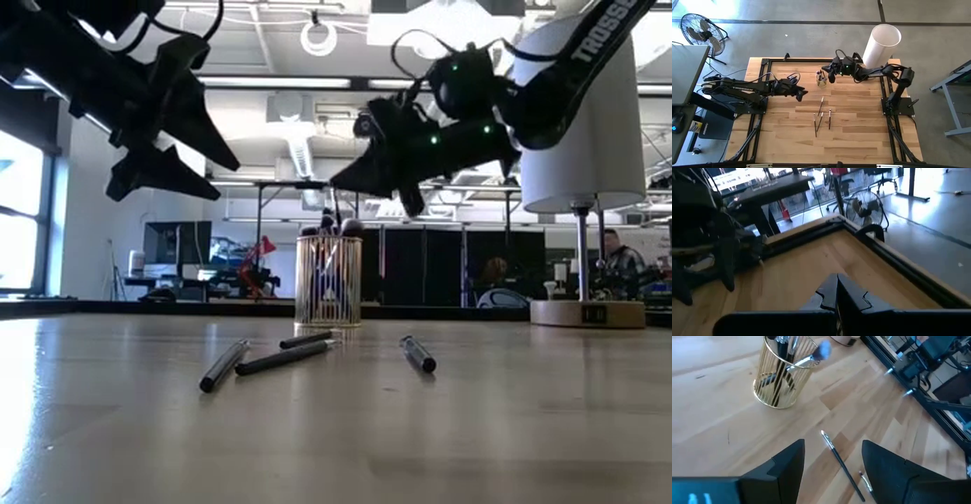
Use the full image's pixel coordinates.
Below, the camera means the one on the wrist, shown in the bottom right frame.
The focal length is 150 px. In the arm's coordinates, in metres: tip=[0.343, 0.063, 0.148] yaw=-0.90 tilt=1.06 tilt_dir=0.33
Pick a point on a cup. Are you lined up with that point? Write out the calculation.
Cup: pixel (783, 378)
Where the gripper would land, going straight down: (778, 486)
Offset right in the picture ≈ -0.038 m (measured in the arm's xy plane; from this camera angle, the point appears right of the landing spot)
Offset up in the picture ≈ 0.122 m
Picture right, in the arm's axes = (cos(yaw), sin(yaw)) = (cos(-0.90), sin(-0.90)) = (0.622, -0.783)
Picture up, in the arm's axes = (-sin(yaw), cos(yaw)) = (0.783, 0.622)
Move = offset right × picture right + offset up × picture up = -0.038 × (0.622, -0.783) + 0.122 × (0.783, 0.622) = (0.072, 0.106) m
Target = tip + move = (0.343, 0.063) + (0.072, 0.106) = (0.415, 0.169) m
Distance to move = √(0.072² + 0.106²) = 0.128 m
Lined up (within 0.02 m)? 0.128 ≥ 0.02, so no
